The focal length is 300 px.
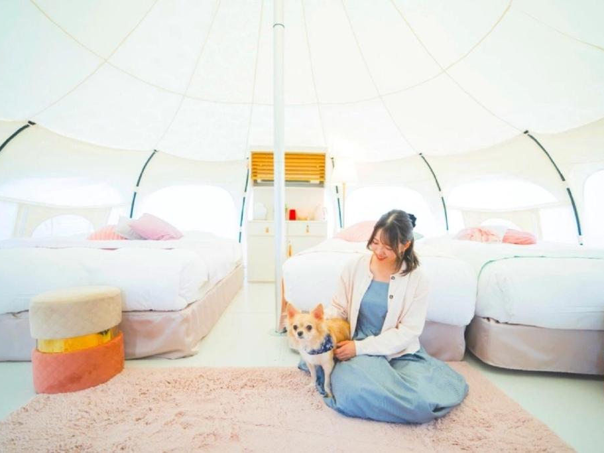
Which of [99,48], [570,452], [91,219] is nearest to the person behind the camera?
[570,452]

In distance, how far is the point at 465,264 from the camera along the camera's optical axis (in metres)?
1.79

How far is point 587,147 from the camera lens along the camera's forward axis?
12.9 ft

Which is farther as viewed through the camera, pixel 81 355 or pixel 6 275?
pixel 6 275

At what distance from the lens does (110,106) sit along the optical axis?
461 centimetres

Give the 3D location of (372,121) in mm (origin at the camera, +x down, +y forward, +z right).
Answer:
(-1850, 5180, 1242)

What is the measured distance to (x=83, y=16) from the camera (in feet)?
11.5

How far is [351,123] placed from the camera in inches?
210

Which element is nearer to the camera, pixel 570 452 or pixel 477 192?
pixel 570 452

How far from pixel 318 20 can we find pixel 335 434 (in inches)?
185

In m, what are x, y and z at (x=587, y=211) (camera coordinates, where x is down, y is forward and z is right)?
(-0.22, 4.20, 4.17)

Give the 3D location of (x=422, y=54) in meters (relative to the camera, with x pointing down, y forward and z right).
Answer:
(-2.39, 4.08, 1.68)

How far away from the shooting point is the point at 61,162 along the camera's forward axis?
4.75m

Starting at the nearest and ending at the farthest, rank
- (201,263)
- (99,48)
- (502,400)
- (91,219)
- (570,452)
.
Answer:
(570,452), (502,400), (201,263), (99,48), (91,219)

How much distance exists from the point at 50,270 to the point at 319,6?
13.7 ft

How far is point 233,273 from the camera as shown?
139 inches

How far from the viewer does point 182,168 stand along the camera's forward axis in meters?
5.77

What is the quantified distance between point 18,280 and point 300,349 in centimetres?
176

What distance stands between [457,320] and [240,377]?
1274 millimetres

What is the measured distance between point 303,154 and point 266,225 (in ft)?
4.41

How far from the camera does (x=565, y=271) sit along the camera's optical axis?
5.26ft

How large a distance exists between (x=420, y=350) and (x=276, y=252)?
139 cm
